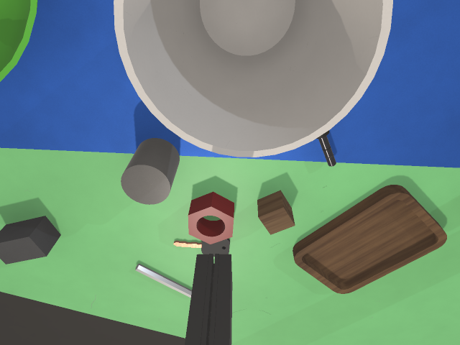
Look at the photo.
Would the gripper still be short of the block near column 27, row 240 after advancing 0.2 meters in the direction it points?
No.

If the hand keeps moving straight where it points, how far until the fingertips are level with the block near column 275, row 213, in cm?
The gripper's remaining advance to be level with the block near column 275, row 213 is 10.9 centimeters.

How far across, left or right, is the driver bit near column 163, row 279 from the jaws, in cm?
Seen from the wrist camera, the driver bit near column 163, row 279 is offset from the fingertips by 6.8 centimeters left.

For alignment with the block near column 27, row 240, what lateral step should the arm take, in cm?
Measured left/right from the fingertips, the block near column 27, row 240 sits 17.5 centimeters left.

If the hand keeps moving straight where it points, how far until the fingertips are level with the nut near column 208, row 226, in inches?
Moving straight along its axis, the tool tip reaches the level of the nut near column 208, row 226 after 4.9 inches.

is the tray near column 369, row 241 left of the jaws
No.

